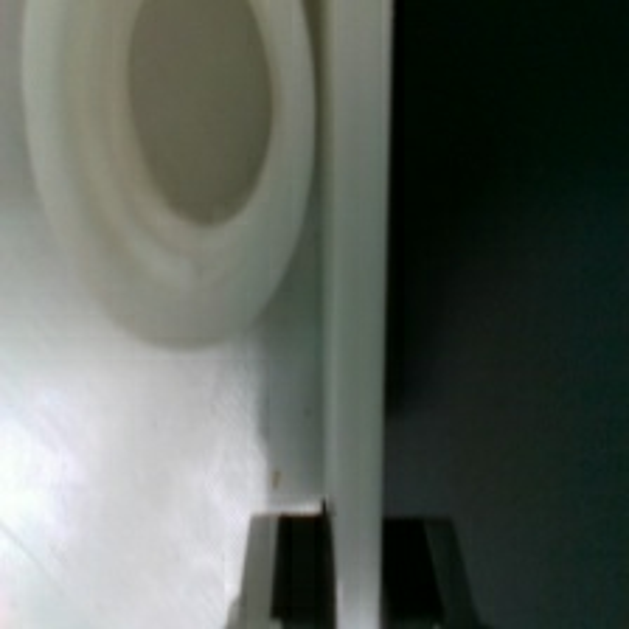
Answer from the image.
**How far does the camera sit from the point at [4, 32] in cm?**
7.4 cm

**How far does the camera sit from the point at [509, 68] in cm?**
10.4 cm

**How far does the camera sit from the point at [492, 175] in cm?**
10.8 cm

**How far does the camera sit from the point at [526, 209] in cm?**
11.0 cm

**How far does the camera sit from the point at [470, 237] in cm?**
11.1 cm

